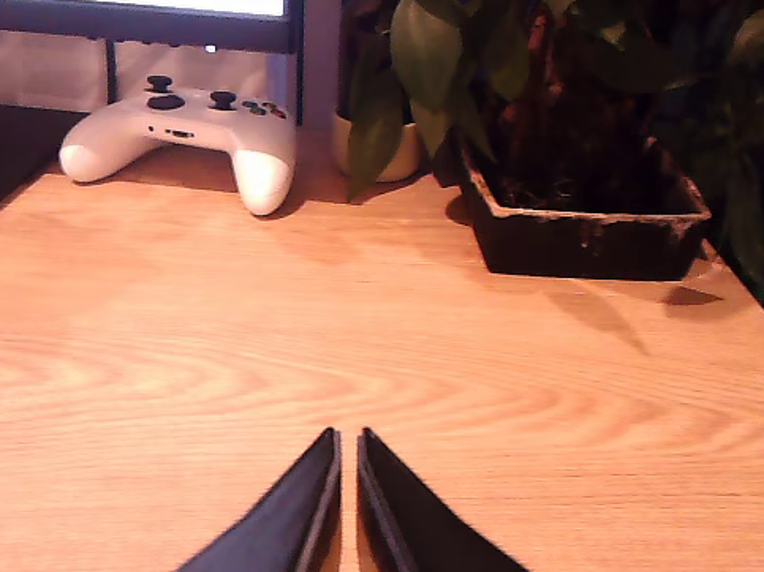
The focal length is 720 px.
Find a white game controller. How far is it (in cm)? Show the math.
Pixel: (253, 130)
Opposite edges: (82, 121), (295, 161)
Span in pixels = √((295 - 82)² + (161 - 121)²) = 217 px
True span ≈ 14.8 cm
Distance = focal length · true span / span in pixels = 720 · 14.8 / 217 = 49.1 cm
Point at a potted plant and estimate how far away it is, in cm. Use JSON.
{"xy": [595, 57], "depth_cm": 36.4}
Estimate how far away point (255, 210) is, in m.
0.450
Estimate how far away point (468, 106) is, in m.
0.404
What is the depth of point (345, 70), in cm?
47.4
